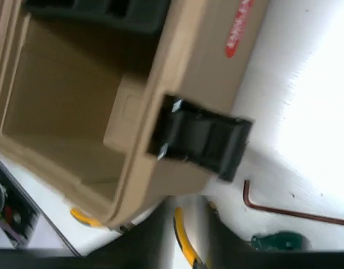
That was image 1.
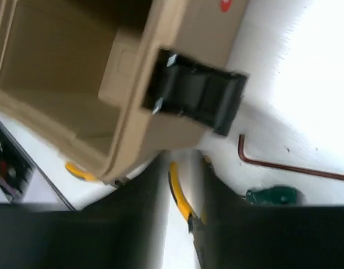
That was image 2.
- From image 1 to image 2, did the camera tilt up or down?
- Down
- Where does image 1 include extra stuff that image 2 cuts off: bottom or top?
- Top
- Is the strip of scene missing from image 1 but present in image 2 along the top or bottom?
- Bottom
